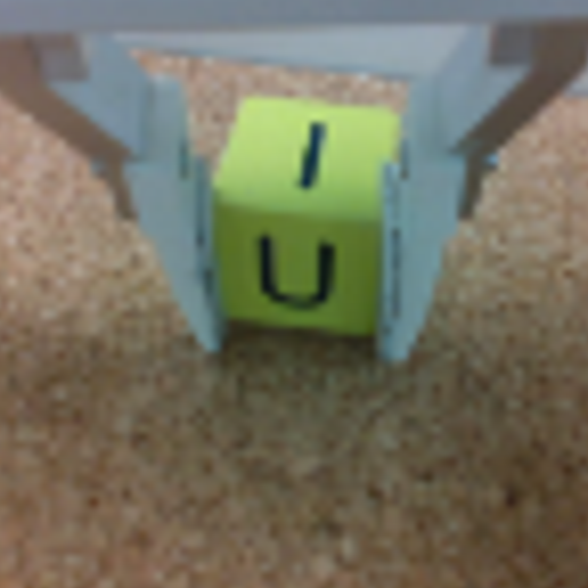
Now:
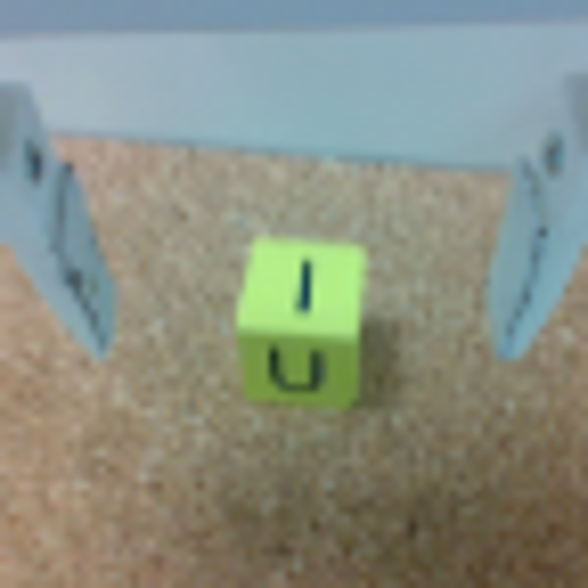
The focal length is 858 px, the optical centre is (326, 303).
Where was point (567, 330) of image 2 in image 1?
out of view
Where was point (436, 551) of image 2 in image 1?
[551, 529]
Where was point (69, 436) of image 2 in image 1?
[16, 372]
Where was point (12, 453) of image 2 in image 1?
out of view
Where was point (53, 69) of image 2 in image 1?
out of view
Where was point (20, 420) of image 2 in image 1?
out of view
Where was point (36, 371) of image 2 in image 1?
out of view
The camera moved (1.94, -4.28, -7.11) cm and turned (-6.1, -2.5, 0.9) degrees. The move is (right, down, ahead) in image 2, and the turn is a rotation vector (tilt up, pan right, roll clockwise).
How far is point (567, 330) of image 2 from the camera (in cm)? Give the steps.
Same point in image 1: out of view, so can't triangulate
Depth ≈ 27.9 cm
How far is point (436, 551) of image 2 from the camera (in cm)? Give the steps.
Same point in image 1: (551, 529)
Lens distortion: small
Corrected for the turn = (551, 529) rotated by (6.1, 2.5, -0.9) degrees = (589, 432)
Shift in x = 589 - 436 = 153 px
Pixels from centre = 589 - 326 = 263 px
Depth = (focal length * move right - pixels from centre * move ahead) / shift = (858 * 1.94 - 263 * (-7.11)) / 153 = (1664.52 - (-1869.93)) / 153 = 3534.45 / 153 = 23.1 cm
